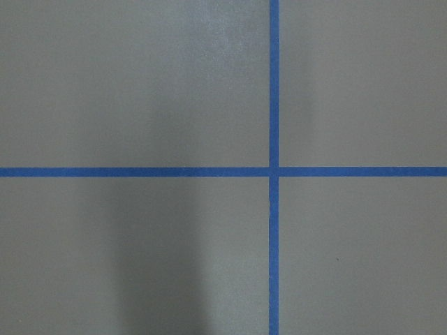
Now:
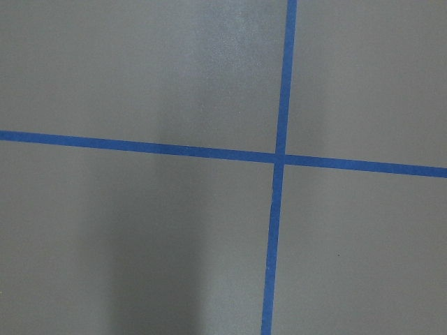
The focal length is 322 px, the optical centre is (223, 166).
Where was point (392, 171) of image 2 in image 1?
[384, 174]
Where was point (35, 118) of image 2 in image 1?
[35, 153]
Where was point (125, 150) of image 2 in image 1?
[124, 176]
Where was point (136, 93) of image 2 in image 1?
[130, 120]
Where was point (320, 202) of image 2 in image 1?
[316, 210]
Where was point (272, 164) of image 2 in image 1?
[267, 177]
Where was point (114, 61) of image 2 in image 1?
[106, 90]
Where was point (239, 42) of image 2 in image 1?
[225, 61]
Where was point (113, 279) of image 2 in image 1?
[125, 299]
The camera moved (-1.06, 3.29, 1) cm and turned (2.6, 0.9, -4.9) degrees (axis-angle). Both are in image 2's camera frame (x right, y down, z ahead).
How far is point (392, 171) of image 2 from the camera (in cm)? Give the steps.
In image 1: (384, 174)
Lens distortion: small
Corrected for the turn = (384, 174) rotated by (-2.6, -0.9, 4.9) degrees = (376, 202)
Parallax in y = 202 − 171 = 31 px
Pixels from centre = 202 − 166 = 36 px
Depth = (focal length × move down − pixels from centre × move ahead) / parallax = (322 × 3.29 − 36 × 1) / 31 = (1059.38 − 36) / 31 = 1023.38 / 31 = 33.0 cm
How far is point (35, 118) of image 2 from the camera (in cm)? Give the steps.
In image 1: (35, 153)
Lens distortion: small
Corrected for the turn = (35, 153) rotated by (-2.6, -0.9, 4.9) degrees = (30, 151)
Parallax in y = 151 − 118 = 33 px
Pixels from centre = 151 − 166 = -15 px
Depth = (focal length × move down − pixels from centre × move ahead) / parallax = (322 × 3.29 − (-15) × 1) / 33 = (1059.38 − (-15)) / 33 = 1074.38 / 33 = 32.6 cm
